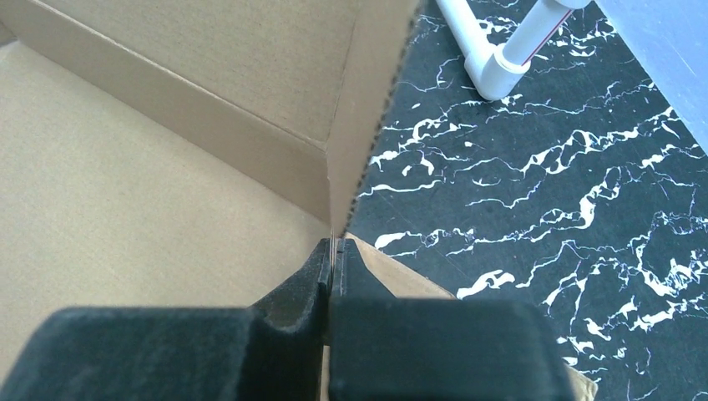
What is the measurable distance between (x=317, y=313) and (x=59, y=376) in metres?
0.05

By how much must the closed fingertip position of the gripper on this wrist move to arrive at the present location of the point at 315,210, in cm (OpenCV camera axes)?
(-1.2, -1.5, 3.0)

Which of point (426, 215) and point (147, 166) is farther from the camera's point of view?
point (426, 215)

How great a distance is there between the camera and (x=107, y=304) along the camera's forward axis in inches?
7.29

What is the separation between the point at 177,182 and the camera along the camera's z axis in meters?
0.20

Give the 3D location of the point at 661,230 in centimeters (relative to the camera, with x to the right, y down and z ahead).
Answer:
(28.2, 2.5, 32.9)

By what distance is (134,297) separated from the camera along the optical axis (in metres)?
0.18

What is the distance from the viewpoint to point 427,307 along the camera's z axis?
0.03m

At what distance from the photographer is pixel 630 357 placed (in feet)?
0.92

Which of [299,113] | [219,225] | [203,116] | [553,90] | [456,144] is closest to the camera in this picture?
[299,113]

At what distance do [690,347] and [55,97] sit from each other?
495mm

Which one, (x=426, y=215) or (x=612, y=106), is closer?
(x=426, y=215)

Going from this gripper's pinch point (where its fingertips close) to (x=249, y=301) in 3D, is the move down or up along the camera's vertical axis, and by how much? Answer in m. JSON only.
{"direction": "down", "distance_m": 0.031}

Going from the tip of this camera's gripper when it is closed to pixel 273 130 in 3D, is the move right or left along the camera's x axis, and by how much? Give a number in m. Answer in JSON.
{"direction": "left", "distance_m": 0.026}

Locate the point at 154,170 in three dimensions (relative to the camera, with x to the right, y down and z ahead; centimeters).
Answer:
(-11.3, -1.9, 20.3)

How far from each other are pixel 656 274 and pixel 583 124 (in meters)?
0.15

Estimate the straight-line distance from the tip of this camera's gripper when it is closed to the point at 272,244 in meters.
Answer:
0.05

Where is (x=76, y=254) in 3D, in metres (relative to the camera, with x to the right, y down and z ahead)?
(-0.149, 0.027, 0.191)

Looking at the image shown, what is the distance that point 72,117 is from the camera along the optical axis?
21.4 cm

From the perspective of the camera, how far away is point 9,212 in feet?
0.65

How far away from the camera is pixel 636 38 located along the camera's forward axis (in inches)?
16.26

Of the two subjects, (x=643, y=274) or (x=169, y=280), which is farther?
(x=643, y=274)

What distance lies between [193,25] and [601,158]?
370 mm

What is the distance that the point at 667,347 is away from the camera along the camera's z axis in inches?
11.35

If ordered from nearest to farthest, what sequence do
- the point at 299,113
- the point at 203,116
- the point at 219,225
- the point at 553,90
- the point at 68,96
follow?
1. the point at 299,113
2. the point at 203,116
3. the point at 219,225
4. the point at 68,96
5. the point at 553,90

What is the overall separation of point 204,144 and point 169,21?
2.52 inches
